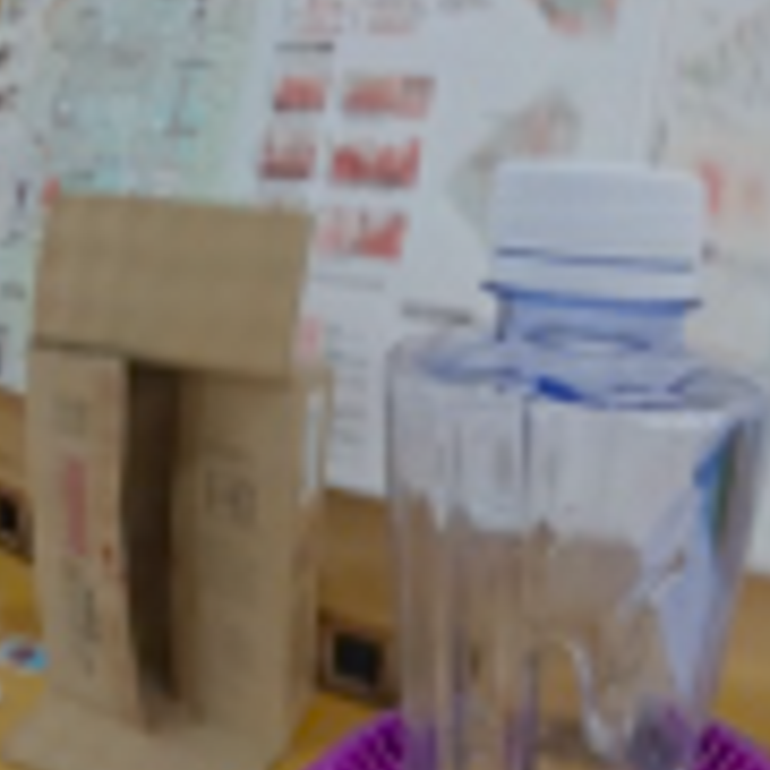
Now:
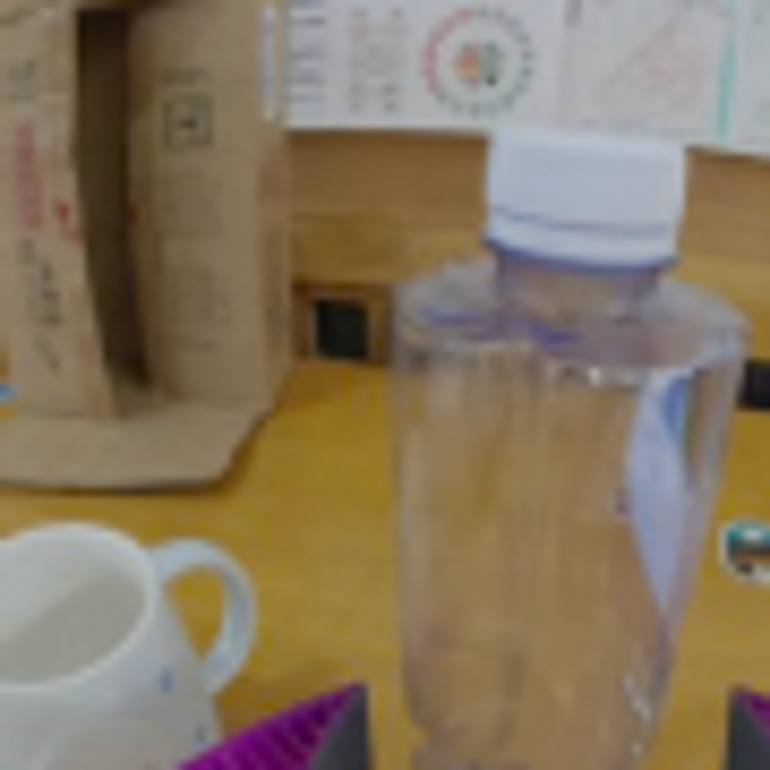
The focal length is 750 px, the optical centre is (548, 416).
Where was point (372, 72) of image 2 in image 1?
[410, 445]
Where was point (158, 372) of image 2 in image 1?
[186, 692]
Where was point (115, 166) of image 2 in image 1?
[160, 506]
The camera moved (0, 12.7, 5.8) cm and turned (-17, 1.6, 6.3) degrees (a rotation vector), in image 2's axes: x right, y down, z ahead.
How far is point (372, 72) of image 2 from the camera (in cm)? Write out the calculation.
Match in image 1: (410, 445)
Lens distortion: too large to triangulate
Depth ≈ 53.4 cm
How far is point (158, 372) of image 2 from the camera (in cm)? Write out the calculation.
Match in image 1: (186, 692)
Lens distortion: too large to triangulate
Depth ≈ 51.3 cm
